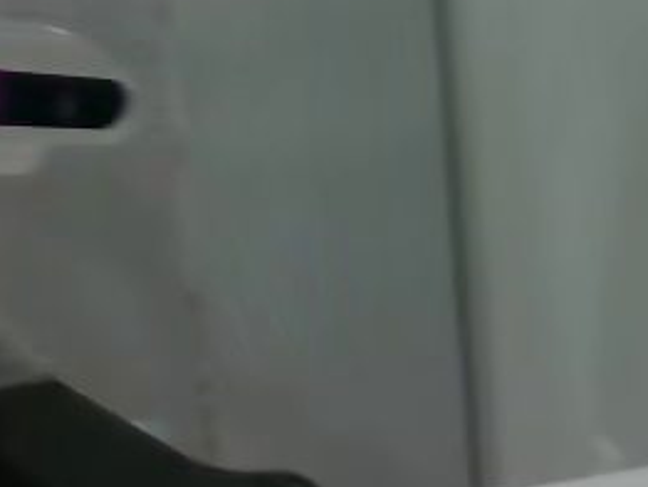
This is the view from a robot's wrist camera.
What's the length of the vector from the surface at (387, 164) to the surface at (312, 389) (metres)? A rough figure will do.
0.3 m

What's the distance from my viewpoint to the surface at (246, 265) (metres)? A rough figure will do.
1.9 m

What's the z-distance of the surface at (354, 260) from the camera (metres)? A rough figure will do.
1.8 m

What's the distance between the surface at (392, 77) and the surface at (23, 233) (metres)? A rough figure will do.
0.5 m

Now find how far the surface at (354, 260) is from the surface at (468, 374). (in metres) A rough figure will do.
0.2 m

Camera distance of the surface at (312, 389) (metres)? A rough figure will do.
1.9 m

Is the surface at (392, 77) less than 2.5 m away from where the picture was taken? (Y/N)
Y

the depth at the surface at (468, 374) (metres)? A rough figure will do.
1.8 m

